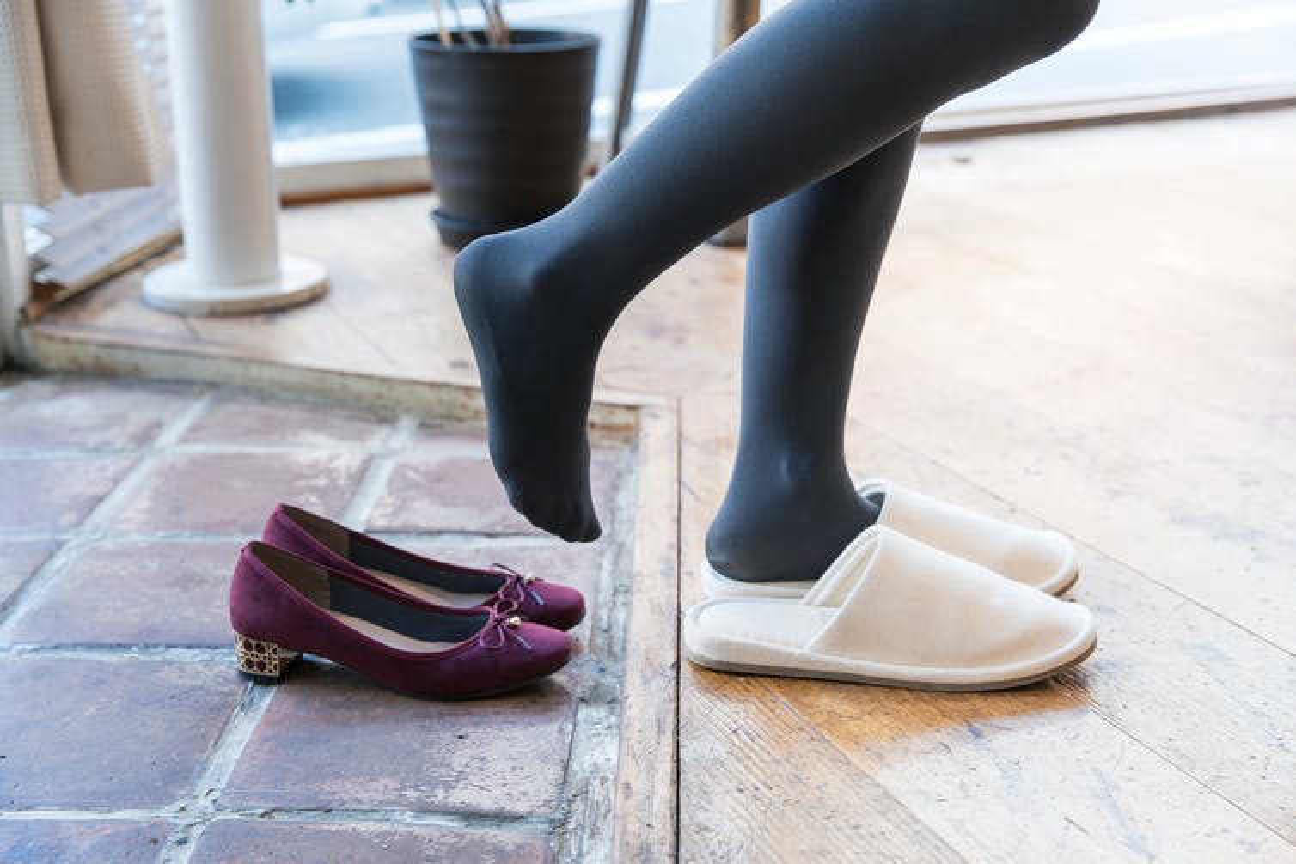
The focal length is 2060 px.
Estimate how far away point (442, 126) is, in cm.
230.1
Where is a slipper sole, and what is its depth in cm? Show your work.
Location: (894, 682)
Edge pixels: (684, 655), (1087, 658)
Apparent size = sqrt((1087 - 684)^2 + (658 - 655)^2) = 403 px
Real size ≈ 25.9 cm
Distance = focal length * real size / apparent size = 2060 * 25.9 / 403 = 132.4 cm
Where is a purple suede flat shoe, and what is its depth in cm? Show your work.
Location: (379, 631)
Edge pixels: (231, 600), (561, 665)
Apparent size = sqrt((561 - 231)^2 + (665 - 600)^2) = 336 px
Real size ≈ 21.8 cm
Distance = focal length * real size / apparent size = 2060 * 21.8 / 336 = 133.7 cm
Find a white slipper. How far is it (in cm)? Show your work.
Location: (898, 622)
Edge pixels: (684, 626), (1094, 626)
Apparent size = 1094 - 684 = 410 px
Real size ≈ 26.0 cm
Distance = focal length * real size / apparent size = 2060 * 26.0 / 410 = 130.6 cm
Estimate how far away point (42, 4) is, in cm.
181.1
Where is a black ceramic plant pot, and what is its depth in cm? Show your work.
Location: (504, 126)
Edge pixels: (466, 243), (530, 30)
Apparent size = sqrt((530 - 466)^2 + (243 - 30)^2) = 222 px
Real size ≈ 24.6 cm
Distance = focal length * real size / apparent size = 2060 * 24.6 / 222 = 228.3 cm
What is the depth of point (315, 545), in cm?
136.5
